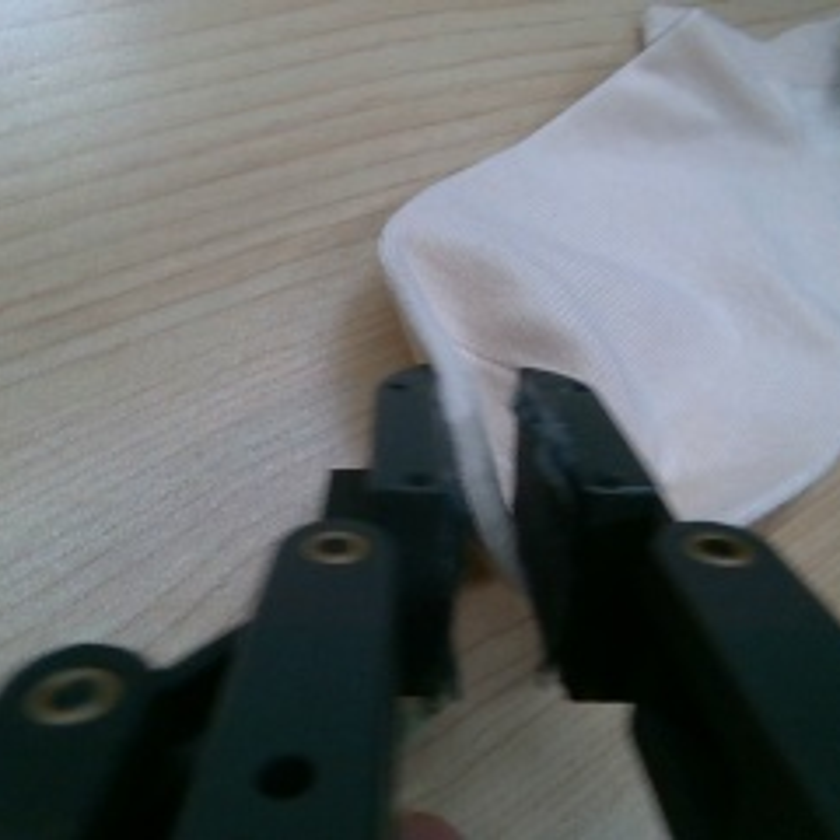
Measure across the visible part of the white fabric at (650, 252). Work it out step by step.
True size ≈ 8.4 cm
Opposite edges: (547, 125), (825, 468)
Size in pixels = sqrt((825 - 547)^2 + (468 - 125)^2) = 442 px
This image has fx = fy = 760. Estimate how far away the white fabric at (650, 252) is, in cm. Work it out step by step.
Depth = focal length * true size / size in pixels = 760 * 8.4 / 442 = 14.4 cm
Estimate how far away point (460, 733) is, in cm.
10.0
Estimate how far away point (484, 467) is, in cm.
10.0
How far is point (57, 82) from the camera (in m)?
0.128
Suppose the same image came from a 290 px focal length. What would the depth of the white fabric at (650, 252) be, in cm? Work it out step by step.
Depth = focal length * true size / size in pixels = 290 * 8.4 / 442 = 5.5 cm
